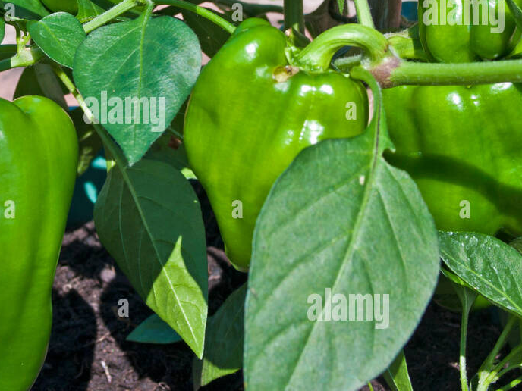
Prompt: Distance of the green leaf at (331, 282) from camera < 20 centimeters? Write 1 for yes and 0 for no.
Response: 0

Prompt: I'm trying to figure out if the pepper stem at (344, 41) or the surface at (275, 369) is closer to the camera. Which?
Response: the surface at (275, 369)

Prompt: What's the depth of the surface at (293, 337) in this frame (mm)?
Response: 360 millimeters

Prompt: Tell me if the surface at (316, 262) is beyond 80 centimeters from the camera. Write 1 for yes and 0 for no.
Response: 0

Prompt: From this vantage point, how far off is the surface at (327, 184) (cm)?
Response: 38.2 centimeters

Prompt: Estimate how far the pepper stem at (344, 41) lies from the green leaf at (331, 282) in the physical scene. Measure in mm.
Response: 81 millimeters

